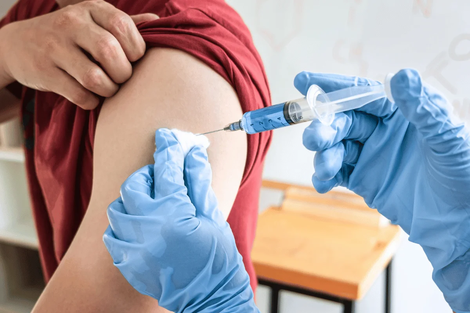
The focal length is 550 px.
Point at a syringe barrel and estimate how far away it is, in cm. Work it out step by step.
Pixel: (277, 116)
Opposite edges: (241, 125), (310, 108)
Apparent size = sqrt((310 - 241)**2 + (125 - 108)**2) = 71 px
Actual size ~ 5.6 cm
Distance = focal length * actual size / apparent size = 550 * 5.6 / 71 = 43.4 cm
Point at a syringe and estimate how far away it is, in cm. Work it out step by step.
Pixel: (310, 108)
Opposite edges: (204, 133), (388, 88)
Apparent size = sqrt((388 - 204)**2 + (133 - 88)**2) = 189 px
Actual size ~ 14.6 cm
Distance = focal length * actual size / apparent size = 550 * 14.6 / 189 = 42.5 cm
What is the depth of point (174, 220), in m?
0.404
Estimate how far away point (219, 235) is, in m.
0.421
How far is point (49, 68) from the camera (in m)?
0.455
